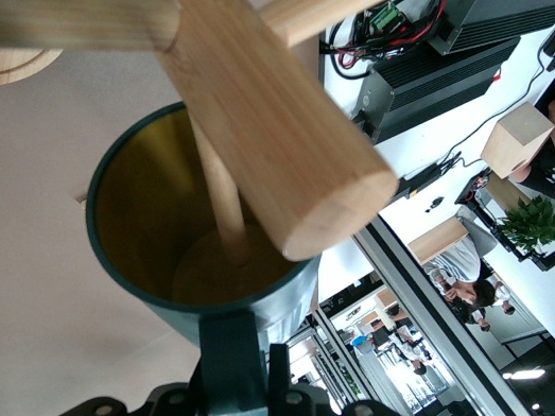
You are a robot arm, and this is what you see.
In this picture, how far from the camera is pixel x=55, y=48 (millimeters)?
Around 68mm
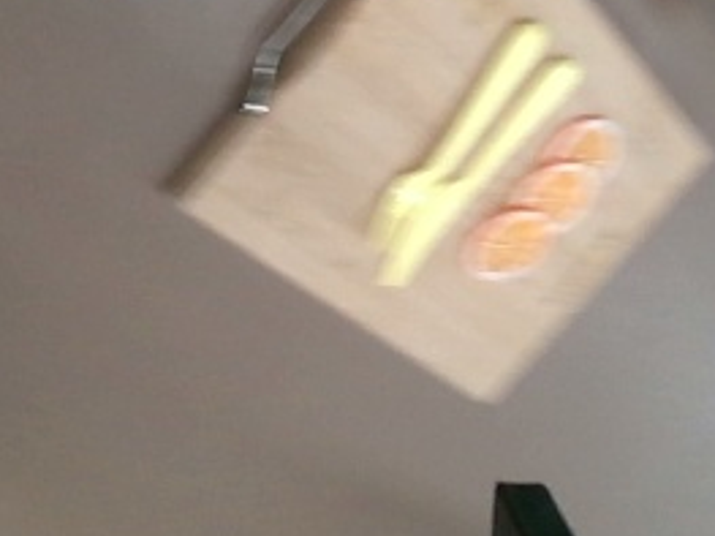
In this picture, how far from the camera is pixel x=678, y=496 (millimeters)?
Around 1054mm
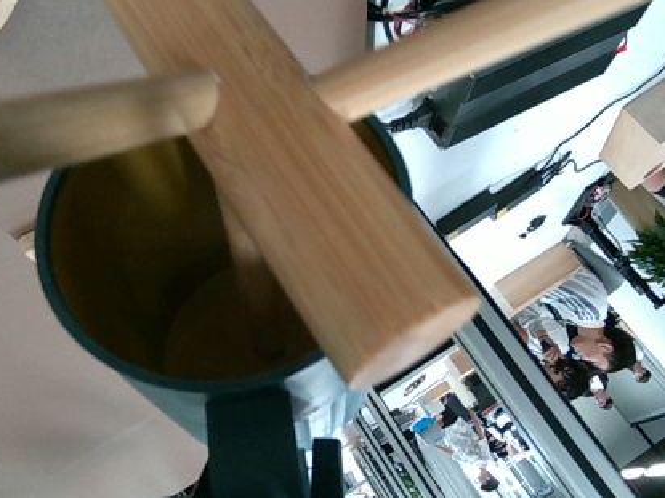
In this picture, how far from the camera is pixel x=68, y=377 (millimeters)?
Around 728mm
